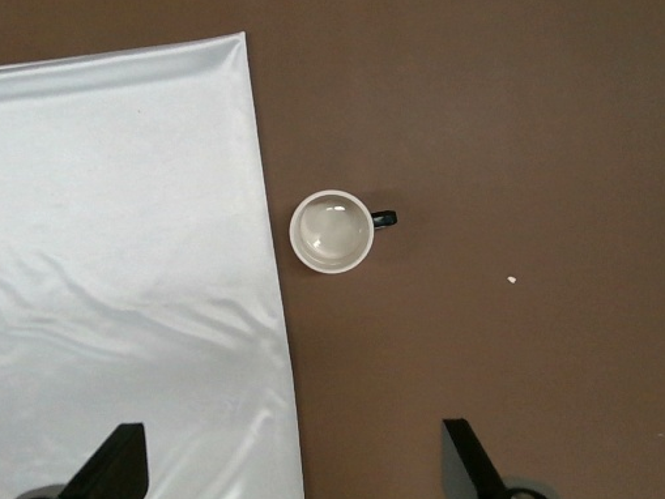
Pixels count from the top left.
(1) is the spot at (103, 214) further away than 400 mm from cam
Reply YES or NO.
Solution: YES.
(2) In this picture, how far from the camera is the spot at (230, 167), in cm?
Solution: Approximately 65.7 cm.
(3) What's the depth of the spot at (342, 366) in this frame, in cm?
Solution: 68.2 cm or so.
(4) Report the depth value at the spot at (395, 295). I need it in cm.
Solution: About 67.0 cm.
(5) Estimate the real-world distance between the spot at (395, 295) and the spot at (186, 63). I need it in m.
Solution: Just about 0.405 m.
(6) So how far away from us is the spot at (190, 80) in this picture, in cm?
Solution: It's roughly 64.4 cm from the lens.
